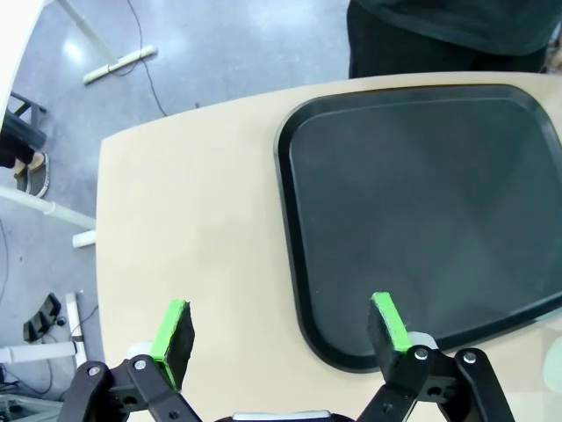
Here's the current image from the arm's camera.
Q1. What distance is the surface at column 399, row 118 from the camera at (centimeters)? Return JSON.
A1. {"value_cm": 30.5}

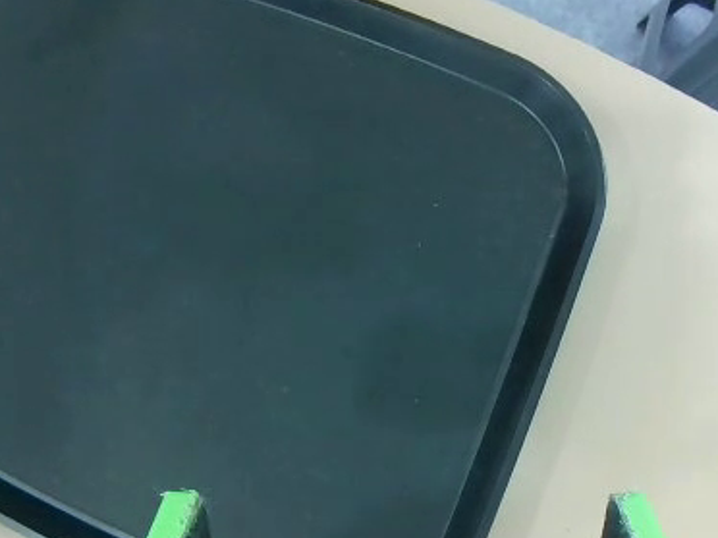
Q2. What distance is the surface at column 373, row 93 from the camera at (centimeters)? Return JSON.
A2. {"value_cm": 30.2}

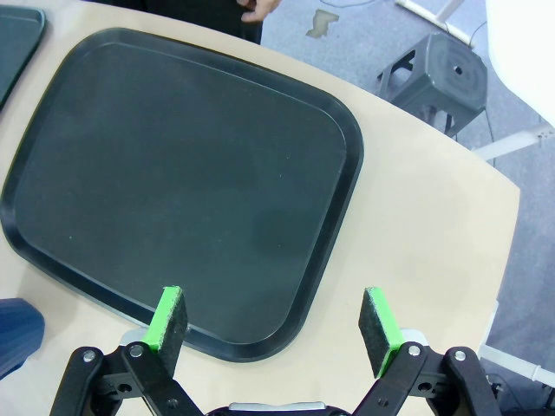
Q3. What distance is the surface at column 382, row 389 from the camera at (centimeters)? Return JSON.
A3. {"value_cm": 7.7}

